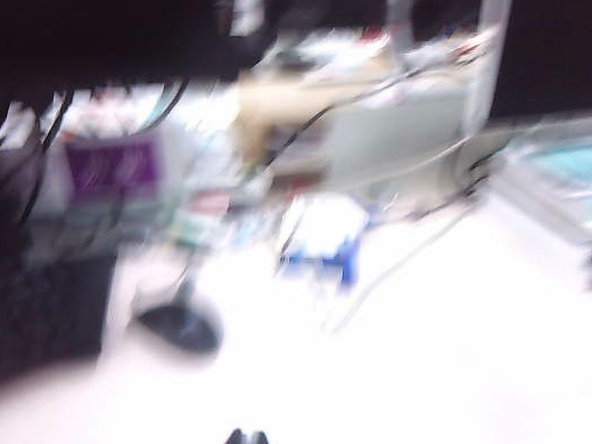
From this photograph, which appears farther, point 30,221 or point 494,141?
point 494,141

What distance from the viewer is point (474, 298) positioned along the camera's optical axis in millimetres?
600

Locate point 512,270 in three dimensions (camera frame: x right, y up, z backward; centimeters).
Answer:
(27.2, -6.1, -64.9)

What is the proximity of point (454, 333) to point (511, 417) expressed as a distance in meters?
0.11

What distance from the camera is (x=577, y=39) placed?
1.840 feet

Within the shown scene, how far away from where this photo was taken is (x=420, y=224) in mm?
747

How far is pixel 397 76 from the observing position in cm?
84.5

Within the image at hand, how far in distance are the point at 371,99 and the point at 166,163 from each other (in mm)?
310

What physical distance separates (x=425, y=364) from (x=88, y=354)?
327 mm

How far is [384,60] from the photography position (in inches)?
37.13

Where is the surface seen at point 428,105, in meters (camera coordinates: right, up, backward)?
(0.191, 0.168, -0.748)

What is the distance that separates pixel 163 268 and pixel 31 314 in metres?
0.18

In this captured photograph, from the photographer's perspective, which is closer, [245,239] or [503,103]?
[503,103]

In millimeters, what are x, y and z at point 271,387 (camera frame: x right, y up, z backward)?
(-23, -155, -481)

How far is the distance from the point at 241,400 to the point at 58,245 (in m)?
0.33

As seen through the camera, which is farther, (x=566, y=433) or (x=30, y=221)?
(x=30, y=221)

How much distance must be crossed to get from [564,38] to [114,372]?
1.885 ft

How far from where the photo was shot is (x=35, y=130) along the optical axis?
56.3 cm

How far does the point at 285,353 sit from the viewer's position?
52.1 centimetres

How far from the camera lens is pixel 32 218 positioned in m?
0.62

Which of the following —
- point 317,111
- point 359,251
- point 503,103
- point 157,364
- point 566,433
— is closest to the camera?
point 566,433

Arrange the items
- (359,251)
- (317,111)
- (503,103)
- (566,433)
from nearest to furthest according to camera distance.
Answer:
(566,433)
(503,103)
(359,251)
(317,111)

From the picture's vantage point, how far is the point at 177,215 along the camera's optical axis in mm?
692
